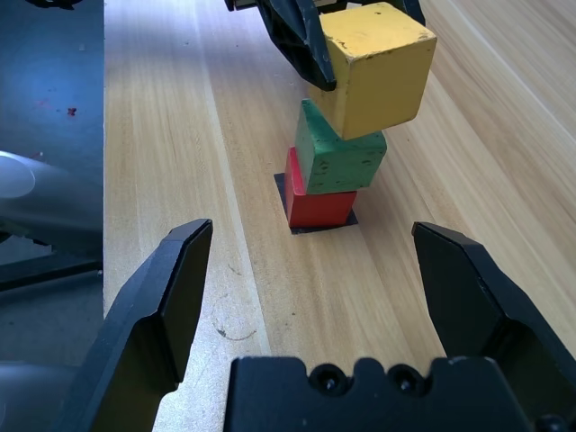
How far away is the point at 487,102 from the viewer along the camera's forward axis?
324mm

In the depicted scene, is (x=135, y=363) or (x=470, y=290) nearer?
(x=135, y=363)

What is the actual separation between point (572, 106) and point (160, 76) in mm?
378

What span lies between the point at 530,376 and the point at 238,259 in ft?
0.549

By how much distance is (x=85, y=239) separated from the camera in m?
0.439

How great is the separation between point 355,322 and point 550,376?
0.136m

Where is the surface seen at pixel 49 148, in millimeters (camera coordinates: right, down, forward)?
(-754, -218, 1141)

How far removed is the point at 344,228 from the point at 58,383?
292mm

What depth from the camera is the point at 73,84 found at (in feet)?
4.274

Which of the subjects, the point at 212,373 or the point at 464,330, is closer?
the point at 464,330

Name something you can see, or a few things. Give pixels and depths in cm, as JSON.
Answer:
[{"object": "green block", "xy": [340, 155], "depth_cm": 17.9}, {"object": "red block", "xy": [318, 203], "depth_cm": 21.6}]

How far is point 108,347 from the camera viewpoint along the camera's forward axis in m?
0.069

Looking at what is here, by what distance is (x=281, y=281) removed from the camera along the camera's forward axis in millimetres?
218

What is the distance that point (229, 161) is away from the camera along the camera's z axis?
0.265m

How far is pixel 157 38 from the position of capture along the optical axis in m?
0.333

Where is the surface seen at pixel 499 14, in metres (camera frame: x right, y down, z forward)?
(0.250, -0.231, 0.405)

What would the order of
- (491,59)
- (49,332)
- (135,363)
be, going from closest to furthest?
1. (135,363)
2. (491,59)
3. (49,332)

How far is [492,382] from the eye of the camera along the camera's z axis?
2.37 inches
